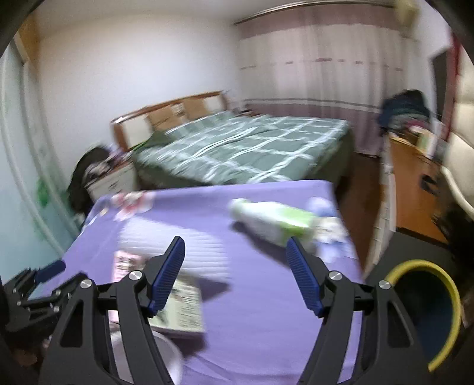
1. Determine whether the bottle is wider than 80 mm. Return a boolean.
False
